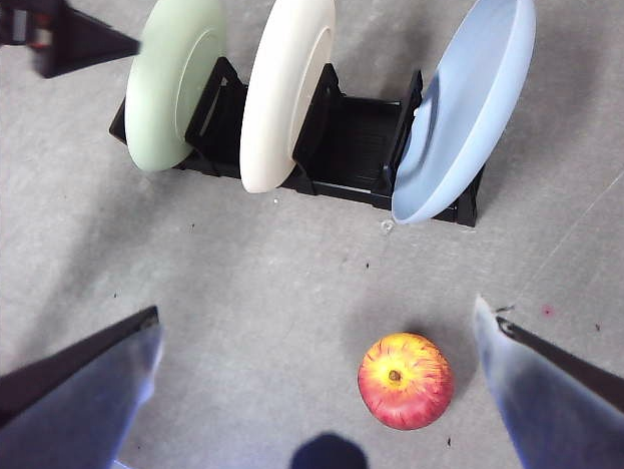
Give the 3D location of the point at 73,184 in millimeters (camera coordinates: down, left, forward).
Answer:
(-67, 319, 616)

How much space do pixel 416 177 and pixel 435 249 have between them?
0.232 ft

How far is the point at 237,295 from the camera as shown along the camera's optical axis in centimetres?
47.3

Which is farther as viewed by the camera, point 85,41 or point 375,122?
point 375,122

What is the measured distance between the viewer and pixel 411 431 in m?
0.064

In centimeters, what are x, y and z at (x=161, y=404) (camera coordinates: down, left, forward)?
(17.1, 15.1, 46.1)

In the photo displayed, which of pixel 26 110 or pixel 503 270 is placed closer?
pixel 503 270

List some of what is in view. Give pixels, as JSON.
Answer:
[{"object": "apple", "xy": [405, 380]}]

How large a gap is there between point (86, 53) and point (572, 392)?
0.378 meters

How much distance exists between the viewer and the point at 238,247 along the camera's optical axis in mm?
494

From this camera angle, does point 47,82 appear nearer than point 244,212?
No

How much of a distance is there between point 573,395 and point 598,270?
34.8cm

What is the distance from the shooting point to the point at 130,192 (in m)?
0.576

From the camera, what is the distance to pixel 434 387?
32.6cm

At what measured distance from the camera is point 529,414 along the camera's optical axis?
0.298 feet

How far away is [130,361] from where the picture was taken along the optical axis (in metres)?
0.097

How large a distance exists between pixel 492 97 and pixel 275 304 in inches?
11.25

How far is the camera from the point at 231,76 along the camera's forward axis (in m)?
0.521
